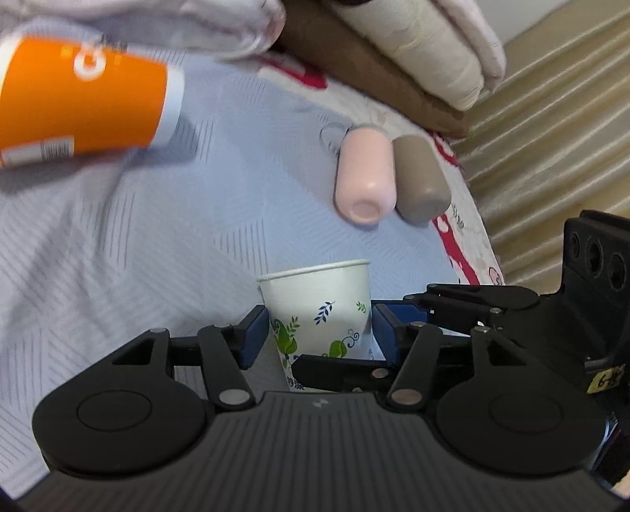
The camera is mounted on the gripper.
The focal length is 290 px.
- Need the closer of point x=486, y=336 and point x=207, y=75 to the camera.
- Point x=486, y=336.
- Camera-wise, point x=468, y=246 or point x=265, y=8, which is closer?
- Point x=265, y=8.
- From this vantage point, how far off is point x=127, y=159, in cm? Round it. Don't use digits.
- Seventeen centimetres.
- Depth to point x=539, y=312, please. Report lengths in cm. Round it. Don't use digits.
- Fourteen centimetres.
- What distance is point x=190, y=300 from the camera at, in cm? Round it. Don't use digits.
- Seventeen centimetres.
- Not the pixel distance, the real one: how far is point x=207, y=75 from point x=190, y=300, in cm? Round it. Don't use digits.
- Twenty-three centimetres.
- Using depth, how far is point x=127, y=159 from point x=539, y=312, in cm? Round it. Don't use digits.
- Twenty-nine centimetres.
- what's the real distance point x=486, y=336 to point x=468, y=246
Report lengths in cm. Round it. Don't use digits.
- Sixty centimetres.
